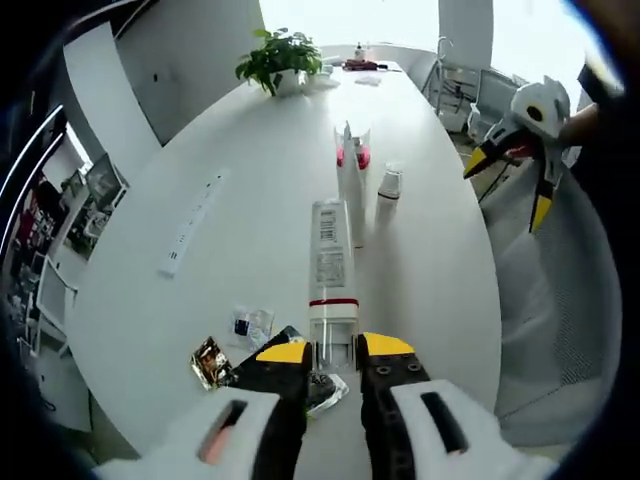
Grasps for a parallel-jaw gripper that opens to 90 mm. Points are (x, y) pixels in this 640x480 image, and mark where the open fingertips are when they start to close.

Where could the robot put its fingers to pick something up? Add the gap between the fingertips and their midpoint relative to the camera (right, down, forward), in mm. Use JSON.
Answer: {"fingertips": [[372, 179], [408, 203]], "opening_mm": 61, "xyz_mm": [85, -63, 257]}

